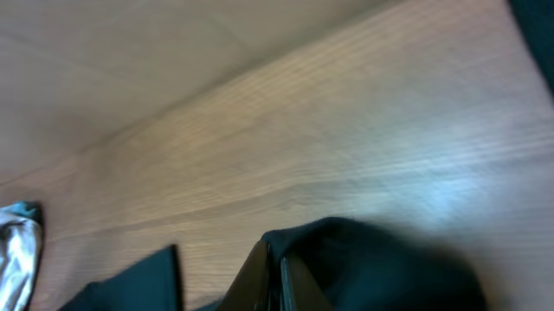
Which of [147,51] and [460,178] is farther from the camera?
[147,51]

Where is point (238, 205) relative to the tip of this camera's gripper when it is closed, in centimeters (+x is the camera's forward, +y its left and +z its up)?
(21.6, 4.0, -2.2)

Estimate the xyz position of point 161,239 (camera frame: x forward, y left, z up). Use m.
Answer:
(0.363, 0.147, -0.111)

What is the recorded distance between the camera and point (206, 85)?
379mm

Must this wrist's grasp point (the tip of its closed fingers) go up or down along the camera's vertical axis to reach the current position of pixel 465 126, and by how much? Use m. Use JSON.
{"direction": "up", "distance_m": 0.056}

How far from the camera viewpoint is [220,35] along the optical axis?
0.294 metres

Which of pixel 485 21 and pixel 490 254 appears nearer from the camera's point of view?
pixel 490 254

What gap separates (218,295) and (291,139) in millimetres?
182

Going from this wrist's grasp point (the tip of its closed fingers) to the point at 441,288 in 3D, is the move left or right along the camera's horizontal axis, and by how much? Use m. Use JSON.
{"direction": "right", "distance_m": 0.114}

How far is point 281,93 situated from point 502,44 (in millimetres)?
197

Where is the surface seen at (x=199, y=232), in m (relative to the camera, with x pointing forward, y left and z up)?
(0.331, 0.089, -0.093)

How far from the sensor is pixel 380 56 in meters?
0.265

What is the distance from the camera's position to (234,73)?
1.172ft

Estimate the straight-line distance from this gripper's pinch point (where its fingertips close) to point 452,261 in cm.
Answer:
17.1

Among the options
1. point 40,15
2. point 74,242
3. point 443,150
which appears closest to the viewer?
point 443,150

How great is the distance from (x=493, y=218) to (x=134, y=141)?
0.460 meters

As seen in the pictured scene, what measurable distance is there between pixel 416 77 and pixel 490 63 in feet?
0.170

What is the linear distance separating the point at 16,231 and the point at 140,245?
12.24 inches

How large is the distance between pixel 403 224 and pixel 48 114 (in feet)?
1.535

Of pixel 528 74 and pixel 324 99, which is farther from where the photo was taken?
pixel 324 99

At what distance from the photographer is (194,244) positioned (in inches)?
13.05

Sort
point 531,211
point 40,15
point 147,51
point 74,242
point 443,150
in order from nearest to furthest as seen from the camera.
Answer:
point 531,211 < point 443,150 < point 40,15 < point 147,51 < point 74,242

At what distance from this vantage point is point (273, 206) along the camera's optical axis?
288 mm

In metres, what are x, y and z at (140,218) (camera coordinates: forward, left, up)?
(0.395, 0.189, -0.090)

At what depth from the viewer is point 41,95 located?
0.347 m

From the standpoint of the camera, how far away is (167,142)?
404mm

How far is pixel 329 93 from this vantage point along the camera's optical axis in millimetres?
285
